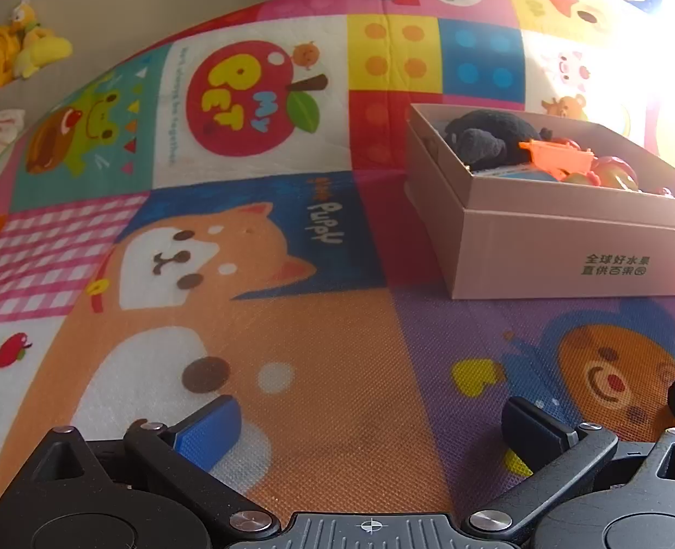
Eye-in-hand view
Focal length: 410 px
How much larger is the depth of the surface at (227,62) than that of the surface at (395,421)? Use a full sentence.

Subtracting the depth of the surface at (395,421) from that of the surface at (227,62) gives 226 mm.

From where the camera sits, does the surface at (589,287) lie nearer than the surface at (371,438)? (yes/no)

No.

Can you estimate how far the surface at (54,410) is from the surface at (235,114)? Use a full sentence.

The surface at (54,410) lies at a distance from the surface at (235,114) of about 319 mm.

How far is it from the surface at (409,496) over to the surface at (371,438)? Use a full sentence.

In the real scene, the surface at (409,496) and the surface at (371,438) are separated by 28 mm, point to point.

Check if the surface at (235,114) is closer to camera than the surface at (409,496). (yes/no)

No.

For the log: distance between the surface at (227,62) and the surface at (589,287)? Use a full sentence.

The direct distance between the surface at (227,62) and the surface at (589,287) works out to 386 mm.

